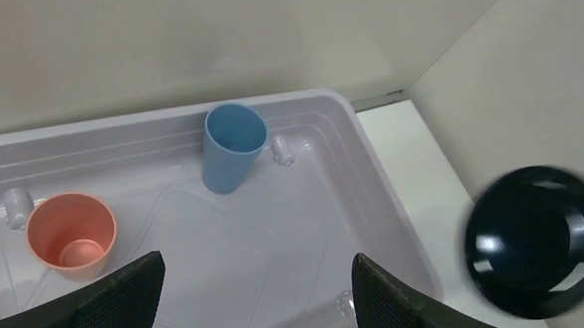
Q: Does the right half of the photo contain more or less of the coral-red cup @ [70, 227] than the left half?
1) more
2) less
A: 2
Q: To make the blue cup @ [236, 131] bump the coral-red cup @ [70, 227] by a sideways shove, should the shove go leftward or rightward, as the camera sees it?
1) leftward
2) rightward
A: 1
